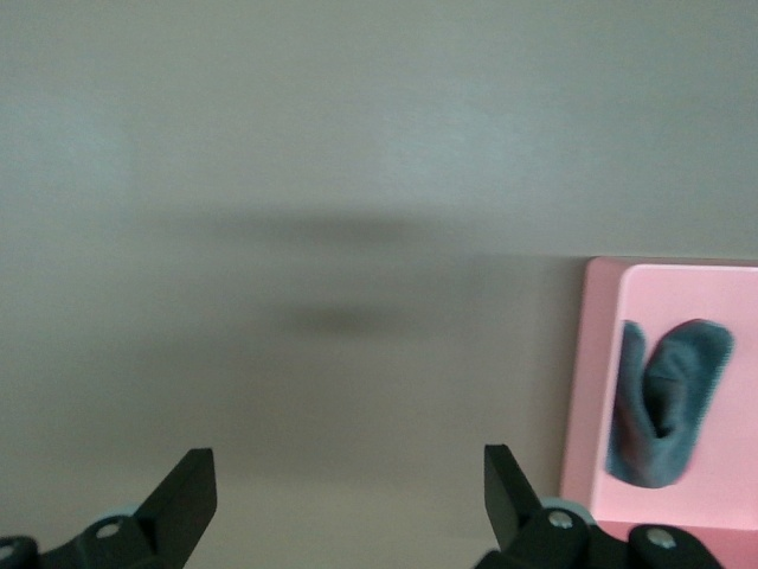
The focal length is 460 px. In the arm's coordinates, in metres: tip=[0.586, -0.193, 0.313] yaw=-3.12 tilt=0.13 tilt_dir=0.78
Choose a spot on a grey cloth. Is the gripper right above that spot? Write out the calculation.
Grey cloth: pixel (661, 403)
Spot straight below the gripper: (396, 282)
Error right in the image ~ 0.267 m
Error up in the image ~ -0.121 m
Image right, in the arm's axes = (cos(yaw), sin(yaw)) = (cos(-3.12), sin(-3.12)) = (-1.000, -0.022)
Image up, in the arm's axes = (-sin(yaw), cos(yaw)) = (0.022, -1.000)
Move = error right * image right + error up * image up = 0.267 * (-1.000, -0.022) + (-0.121) * (0.022, -1.000) = (-0.270, 0.115) m
New position = tip + move = (0.586, -0.193) + (-0.270, 0.115) = (0.316, -0.078) m
Distance to move = sqrt((-0.270)**2 + 0.115**2) = 0.293 m
Lined up (within 0.02 m)? 0.293 >= 0.02, so no
